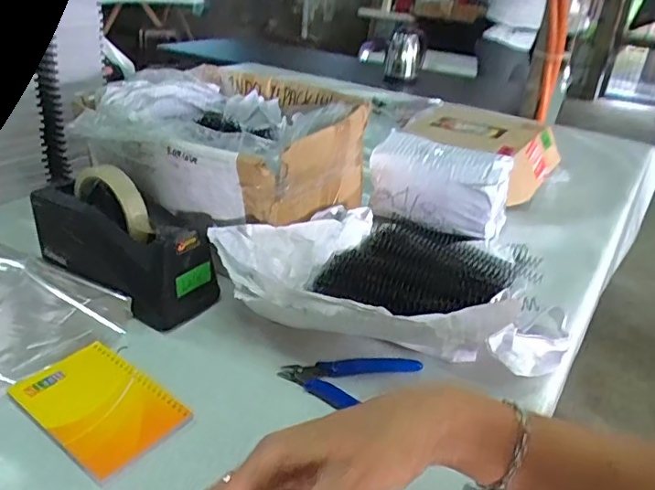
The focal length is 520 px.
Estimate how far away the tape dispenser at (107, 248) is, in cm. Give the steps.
Edge pixels: (35, 190), (211, 305)
Physical size ≈ 22.1 cm
Size in pixels = √((211 − 35)² + (305 − 190)²) = 210 px
Depth = focal length × physical size ÷ size in pixels = 520 × 22.1 ÷ 210 = 54.7 cm
